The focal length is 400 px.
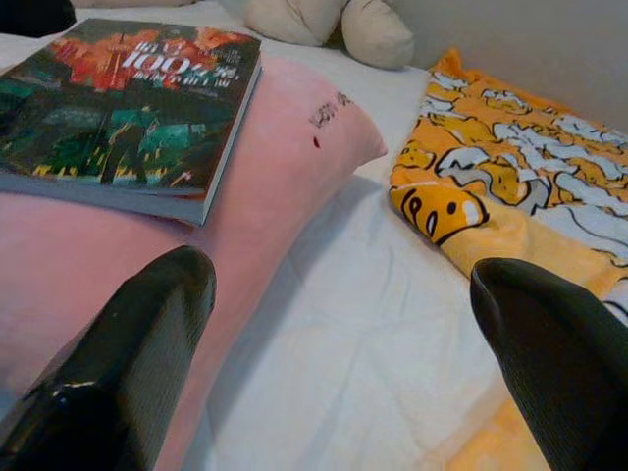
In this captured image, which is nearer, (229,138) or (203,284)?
(203,284)

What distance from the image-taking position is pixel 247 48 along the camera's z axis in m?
0.313

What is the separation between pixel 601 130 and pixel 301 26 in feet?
2.586

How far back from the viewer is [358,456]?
236 millimetres

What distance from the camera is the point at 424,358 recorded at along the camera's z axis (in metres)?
0.293

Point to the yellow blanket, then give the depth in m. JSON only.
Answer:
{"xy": [509, 195], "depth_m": 0.540}

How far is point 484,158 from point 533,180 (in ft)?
0.252

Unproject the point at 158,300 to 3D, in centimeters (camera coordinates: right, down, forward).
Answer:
(-2.7, 1.2, 7.0)

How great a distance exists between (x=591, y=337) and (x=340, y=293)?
0.895 ft

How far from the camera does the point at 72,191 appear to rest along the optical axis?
0.633ft

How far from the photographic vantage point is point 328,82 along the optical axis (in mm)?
388

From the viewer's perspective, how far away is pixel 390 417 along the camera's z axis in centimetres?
25.4

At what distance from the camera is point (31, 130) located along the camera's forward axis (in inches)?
8.40

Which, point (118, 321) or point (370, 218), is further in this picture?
point (370, 218)

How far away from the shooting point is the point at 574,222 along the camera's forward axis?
513mm

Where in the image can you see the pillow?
(147,256)

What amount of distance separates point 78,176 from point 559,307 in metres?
0.202

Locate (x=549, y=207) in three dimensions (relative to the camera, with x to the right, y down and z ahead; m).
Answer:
(0.317, -0.035, 0.536)

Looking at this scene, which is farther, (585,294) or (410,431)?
(410,431)
